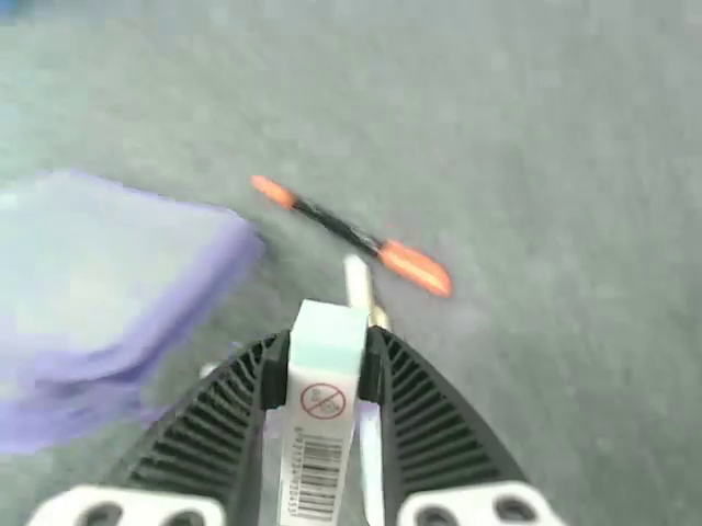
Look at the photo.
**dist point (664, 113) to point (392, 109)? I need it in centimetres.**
18.1 cm

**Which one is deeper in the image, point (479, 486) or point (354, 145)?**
point (354, 145)

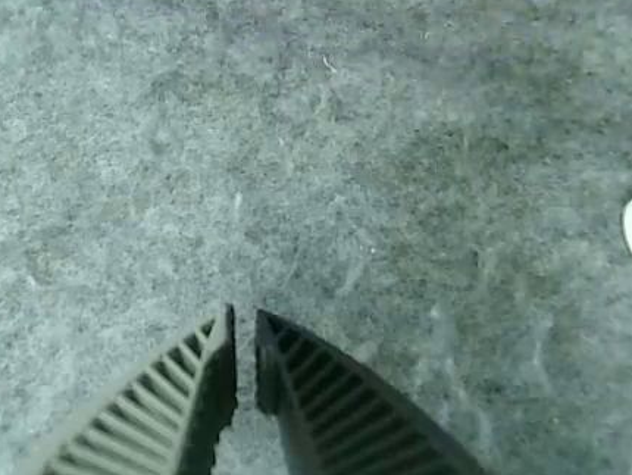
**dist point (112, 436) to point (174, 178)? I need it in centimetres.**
8.4 cm

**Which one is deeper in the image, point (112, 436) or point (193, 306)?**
point (193, 306)

